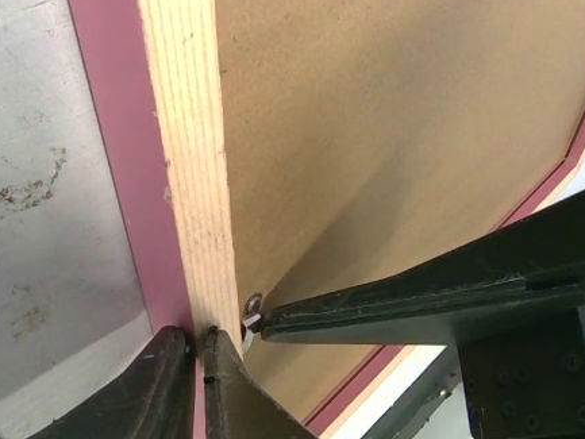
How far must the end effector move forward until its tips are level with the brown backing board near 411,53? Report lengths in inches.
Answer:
3.3
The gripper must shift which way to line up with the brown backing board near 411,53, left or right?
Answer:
right
